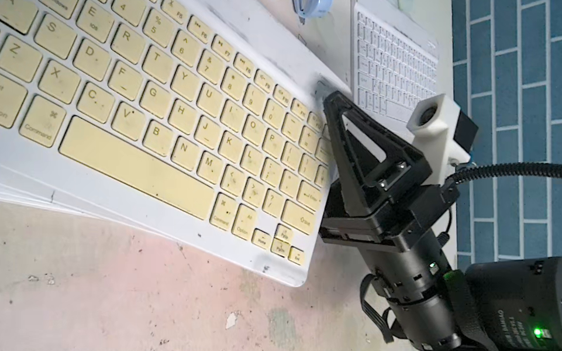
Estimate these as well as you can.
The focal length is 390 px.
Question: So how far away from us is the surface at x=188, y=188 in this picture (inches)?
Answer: I'd say 9.1 inches.

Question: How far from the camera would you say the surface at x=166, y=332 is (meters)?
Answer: Estimated at 0.260 meters.

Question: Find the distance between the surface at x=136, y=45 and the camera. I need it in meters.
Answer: Approximately 0.219 meters.

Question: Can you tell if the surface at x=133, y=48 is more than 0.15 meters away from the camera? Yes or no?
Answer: yes

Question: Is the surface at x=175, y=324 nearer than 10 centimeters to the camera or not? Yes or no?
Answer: no

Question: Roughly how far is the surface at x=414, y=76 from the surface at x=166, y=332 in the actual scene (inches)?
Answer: Looks like 17.9 inches.

